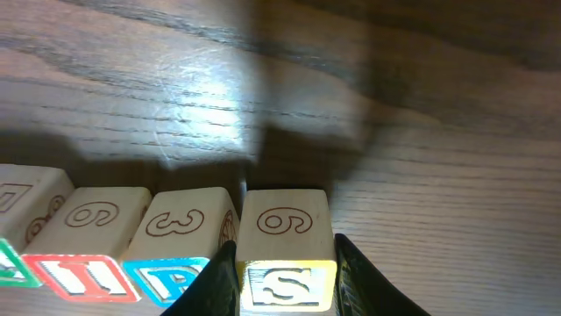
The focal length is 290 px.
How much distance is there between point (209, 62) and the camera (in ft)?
0.260

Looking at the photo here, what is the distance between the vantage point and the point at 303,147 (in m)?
0.096

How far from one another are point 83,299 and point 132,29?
98 mm

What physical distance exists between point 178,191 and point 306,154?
51mm

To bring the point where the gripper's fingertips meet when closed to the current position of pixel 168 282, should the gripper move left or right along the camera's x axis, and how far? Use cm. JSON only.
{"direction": "left", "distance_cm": 3.7}

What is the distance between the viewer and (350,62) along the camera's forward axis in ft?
0.256

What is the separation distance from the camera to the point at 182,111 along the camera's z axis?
3.50 inches

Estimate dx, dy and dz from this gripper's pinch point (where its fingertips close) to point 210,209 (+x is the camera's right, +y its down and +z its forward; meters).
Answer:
(-0.024, -0.016, 0.007)

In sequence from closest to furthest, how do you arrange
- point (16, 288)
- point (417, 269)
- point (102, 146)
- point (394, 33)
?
point (394, 33)
point (102, 146)
point (417, 269)
point (16, 288)

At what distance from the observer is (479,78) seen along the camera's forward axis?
0.260ft

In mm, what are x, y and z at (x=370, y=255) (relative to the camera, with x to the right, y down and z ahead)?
(43, 46, 131)

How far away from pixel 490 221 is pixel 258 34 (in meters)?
0.116

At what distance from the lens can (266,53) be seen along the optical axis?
77mm

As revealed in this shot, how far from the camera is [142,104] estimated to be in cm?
8.8

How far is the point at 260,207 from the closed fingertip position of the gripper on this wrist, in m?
0.019

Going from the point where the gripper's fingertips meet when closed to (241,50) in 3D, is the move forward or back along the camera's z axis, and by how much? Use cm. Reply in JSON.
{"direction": "back", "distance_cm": 1.8}

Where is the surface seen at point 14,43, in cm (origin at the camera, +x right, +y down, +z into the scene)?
(-7.2, -3.1, 7.8)

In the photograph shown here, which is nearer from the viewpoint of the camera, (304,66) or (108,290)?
(304,66)

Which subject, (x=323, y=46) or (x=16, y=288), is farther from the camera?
(x=16, y=288)

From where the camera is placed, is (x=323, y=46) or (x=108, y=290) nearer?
(x=323, y=46)

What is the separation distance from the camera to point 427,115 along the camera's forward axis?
0.087 metres

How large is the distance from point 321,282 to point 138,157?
7.5 centimetres

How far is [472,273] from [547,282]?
0.125 feet

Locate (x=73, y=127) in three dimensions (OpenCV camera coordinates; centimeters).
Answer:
(-6.8, -1.0, 9.4)

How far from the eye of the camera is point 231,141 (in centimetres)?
9.5

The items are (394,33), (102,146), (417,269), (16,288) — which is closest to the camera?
(394,33)

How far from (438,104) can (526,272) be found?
113 millimetres
